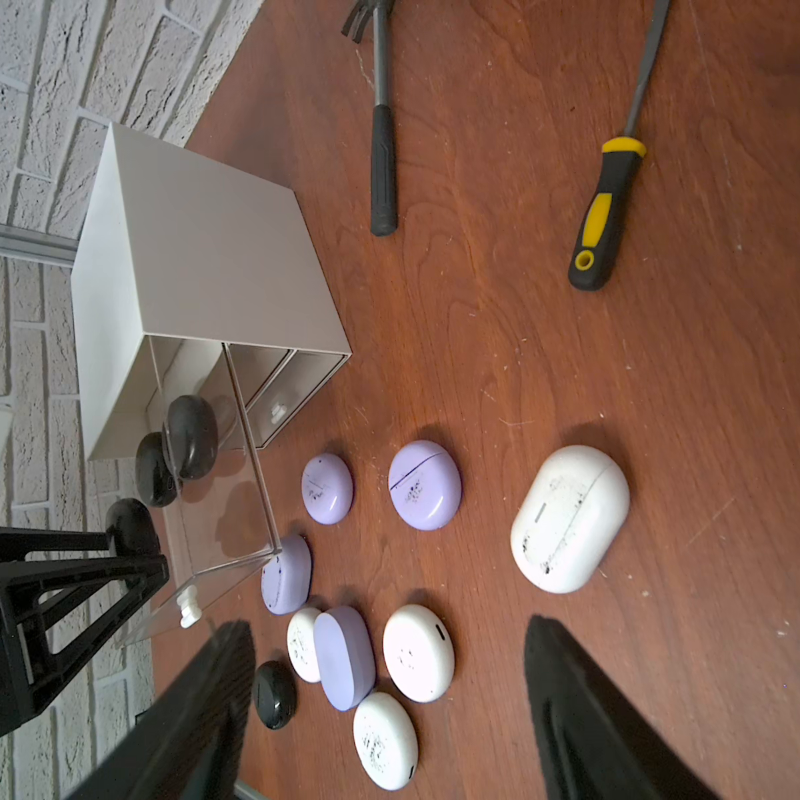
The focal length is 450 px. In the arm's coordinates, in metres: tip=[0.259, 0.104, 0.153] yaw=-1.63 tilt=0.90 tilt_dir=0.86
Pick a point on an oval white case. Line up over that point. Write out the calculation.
Oval white case: at (569, 519)
Going straight down, the gripper lands at: (616, 531)
Gap right in the image ~ -0.015 m
Gap up in the image ~ 0.004 m
Image right, in the arm's axes = (cos(yaw), sin(yaw)) = (cos(-1.63), sin(-1.63)) = (-0.059, -0.998)
Image up, in the arm's axes = (-sin(yaw), cos(yaw)) = (0.998, -0.059)
Move = gap right * image right + gap up * image up = -0.015 * (-0.059, -0.998) + 0.004 * (0.998, -0.059) = (0.005, 0.015) m
Target = tip + move = (0.259, 0.104) + (0.005, 0.015) = (0.264, 0.119) m
Distance to move = sqrt(0.005**2 + 0.015**2) = 0.016 m
Lined up already (within 0.02 m)? 0.016 < 0.02, so yes
